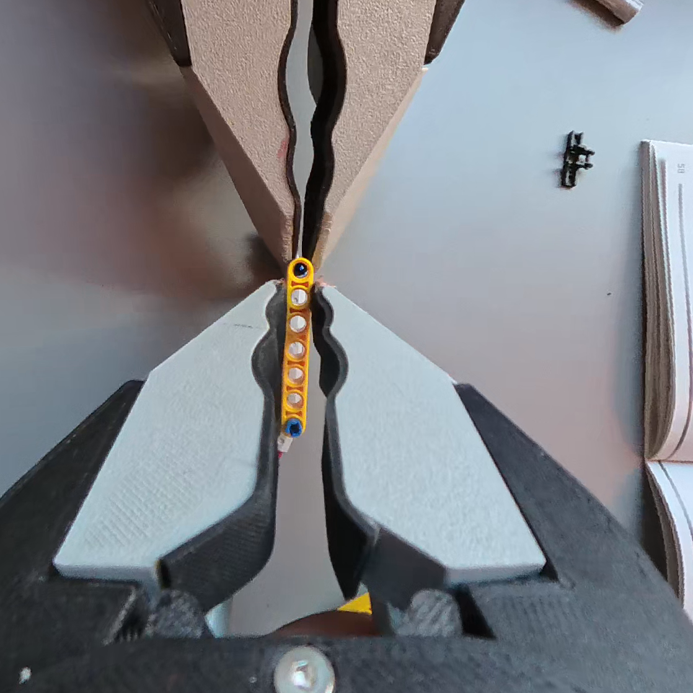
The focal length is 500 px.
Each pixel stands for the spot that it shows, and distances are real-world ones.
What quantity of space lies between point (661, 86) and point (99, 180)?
21.6 centimetres

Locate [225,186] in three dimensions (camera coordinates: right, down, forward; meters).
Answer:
(-0.044, -0.057, 0.173)

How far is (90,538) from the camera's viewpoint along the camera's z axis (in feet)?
0.21

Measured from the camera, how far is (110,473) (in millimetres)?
74

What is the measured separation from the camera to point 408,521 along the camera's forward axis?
0.235 ft

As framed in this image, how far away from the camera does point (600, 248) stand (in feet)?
0.65

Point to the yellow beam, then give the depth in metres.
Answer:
[297,352], 0.145 metres

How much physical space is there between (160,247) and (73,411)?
0.06 meters

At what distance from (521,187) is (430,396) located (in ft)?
0.42

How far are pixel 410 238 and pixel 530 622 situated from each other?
0.14 m

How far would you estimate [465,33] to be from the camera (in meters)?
0.19

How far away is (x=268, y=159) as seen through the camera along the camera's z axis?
0.12m

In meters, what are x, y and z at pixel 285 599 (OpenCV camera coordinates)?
(-0.022, 0.086, 0.170)

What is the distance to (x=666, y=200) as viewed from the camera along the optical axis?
7.64 inches

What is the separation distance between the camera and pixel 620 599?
2.56 inches
